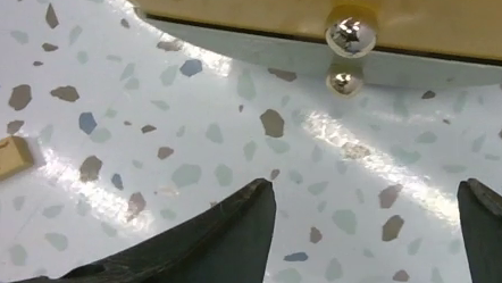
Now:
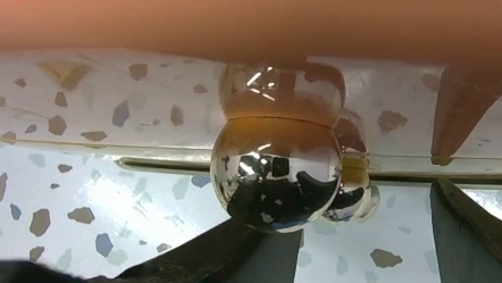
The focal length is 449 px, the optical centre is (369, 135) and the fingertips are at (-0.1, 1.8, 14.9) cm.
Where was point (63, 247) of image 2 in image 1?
[43, 122]
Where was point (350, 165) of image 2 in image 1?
[368, 7]
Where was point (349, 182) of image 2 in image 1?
[365, 24]
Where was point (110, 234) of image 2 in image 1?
[95, 113]
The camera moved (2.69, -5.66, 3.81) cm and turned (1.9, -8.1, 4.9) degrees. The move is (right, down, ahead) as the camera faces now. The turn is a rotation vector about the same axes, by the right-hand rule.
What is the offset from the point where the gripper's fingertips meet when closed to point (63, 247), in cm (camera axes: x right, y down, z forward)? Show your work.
Match in image 1: (43, 122)
Lens distortion: small
Without the rotation = (43, 122) rotated by (-1.9, 8.1, -4.9) degrees = (132, 160)
Shift in y = 160 - 247 = -87 px
Pixels from centre = 160 - 135 = 25 px
Depth = (focal length · move down - pixels from centre · move ahead) / shift = (449 · (-5.66) - 25 · 3.81) / (-87) = (-2541.34 - 95.25) / (-87) = -2636.59 / (-87) = 30.3 cm
Right of the camera ≈ -21.0 cm
Down from the camera ≈ 7.7 cm
From the fingertips = (right, down, depth) - fingertips = (-21.0, 7.7, 30.3) - (-0.1, 1.8, 14.9) = (-20.9, 5.9, 15.4) cm
Between the fingers? no
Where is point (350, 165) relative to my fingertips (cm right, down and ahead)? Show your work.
Match in image 1: (368, 7)
Lens distortion: small
Without the rotation = (368, 7) rotated by (-1.9, 8.1, -4.9) degrees = (421, 20)
Shift in y = 20 - 165 = -145 px
Pixels from centre = 20 - 135 = -115 px
Depth = (focal length · move down - pixels from centre · move ahead) / shift = (449 · (-5.66) - (-115) · 3.81) / (-145) = (-2541.34 - (-438.15)) / (-145) = -2103.19 / (-145) = 14.5 cm
Right of the camera = (x - centre x) · depth / focal length = (350 - 369) · 14.5 / 449 = -0.6 cm
Down from the camera = (y - centre y) · depth / focal length = (165 - 135) · 14.5 / 449 = 1.0 cm
From the fingertips = (right, down, depth) - fingertips = (-0.6, 1.0, 14.5) - (-0.1, 1.8, 14.9) = (-0.5, -0.8, -0.4) cm
Between the fingers? yes
